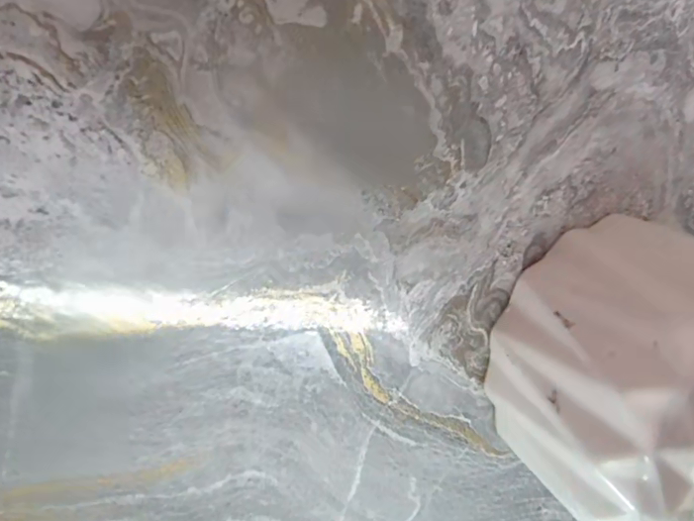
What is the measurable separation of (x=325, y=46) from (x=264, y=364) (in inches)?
3.31

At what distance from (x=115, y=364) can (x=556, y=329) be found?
124mm

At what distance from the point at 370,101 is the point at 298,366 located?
0.245 feet

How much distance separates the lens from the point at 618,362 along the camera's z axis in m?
0.17

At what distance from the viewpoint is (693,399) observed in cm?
15.9

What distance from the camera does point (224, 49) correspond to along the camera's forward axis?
0.525ft

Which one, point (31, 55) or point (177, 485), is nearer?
point (31, 55)

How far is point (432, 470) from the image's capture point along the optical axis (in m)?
0.23

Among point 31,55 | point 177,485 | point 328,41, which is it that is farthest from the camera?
point 177,485

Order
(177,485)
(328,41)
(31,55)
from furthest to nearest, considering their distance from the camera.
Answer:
(177,485), (328,41), (31,55)

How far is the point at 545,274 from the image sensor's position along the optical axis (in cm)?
20.9

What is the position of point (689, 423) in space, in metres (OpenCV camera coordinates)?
(0.081, 0.036, 0.158)

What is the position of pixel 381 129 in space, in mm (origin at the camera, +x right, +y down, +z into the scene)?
(9, -34, 183)

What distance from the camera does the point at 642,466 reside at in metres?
0.17

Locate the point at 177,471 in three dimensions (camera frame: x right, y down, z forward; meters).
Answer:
(-0.049, 0.057, 0.193)

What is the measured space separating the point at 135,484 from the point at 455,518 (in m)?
0.12

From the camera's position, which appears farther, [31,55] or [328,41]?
[328,41]

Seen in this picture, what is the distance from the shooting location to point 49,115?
0.492 feet

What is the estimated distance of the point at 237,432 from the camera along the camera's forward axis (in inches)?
7.72

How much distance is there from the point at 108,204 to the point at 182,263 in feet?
0.08

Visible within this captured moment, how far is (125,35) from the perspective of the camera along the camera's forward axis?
0.495 ft

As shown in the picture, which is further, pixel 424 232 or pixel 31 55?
pixel 424 232

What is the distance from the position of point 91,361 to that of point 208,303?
0.107 ft
